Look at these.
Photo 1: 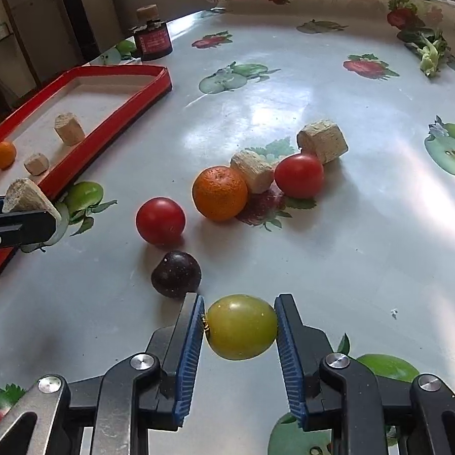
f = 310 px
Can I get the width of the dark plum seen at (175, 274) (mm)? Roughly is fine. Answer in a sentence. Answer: That'd be about 26 millimeters.
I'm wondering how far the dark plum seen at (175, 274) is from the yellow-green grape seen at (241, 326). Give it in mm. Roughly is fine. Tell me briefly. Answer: Around 73 millimeters.
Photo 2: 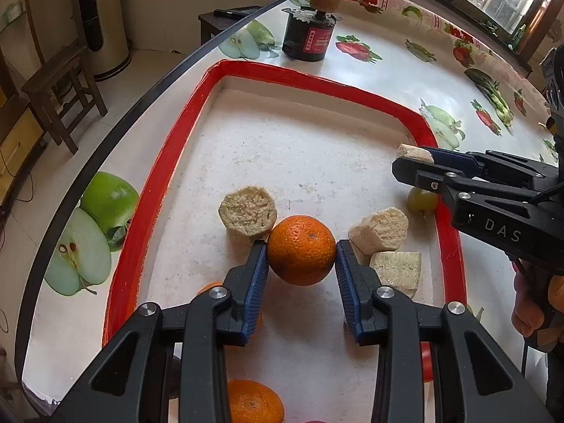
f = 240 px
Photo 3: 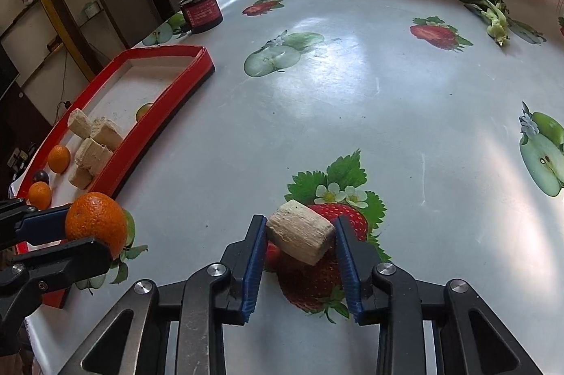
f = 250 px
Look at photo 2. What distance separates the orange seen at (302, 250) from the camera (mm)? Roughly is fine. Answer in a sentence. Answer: It's 107 millimeters away.
